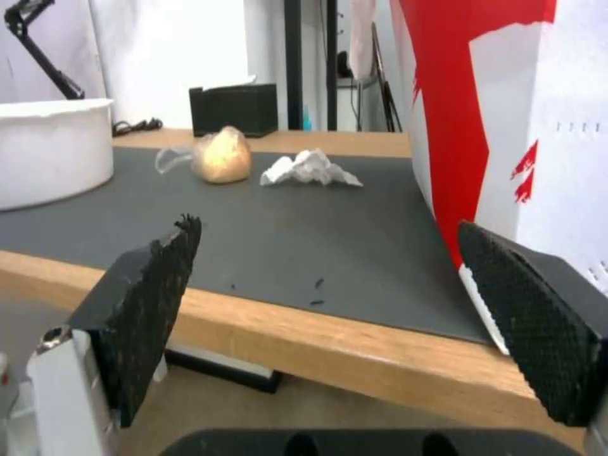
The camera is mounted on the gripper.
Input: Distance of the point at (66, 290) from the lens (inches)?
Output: 11.0 inches.
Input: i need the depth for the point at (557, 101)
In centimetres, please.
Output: 14.3 centimetres.
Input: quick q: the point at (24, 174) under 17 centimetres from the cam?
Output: No.
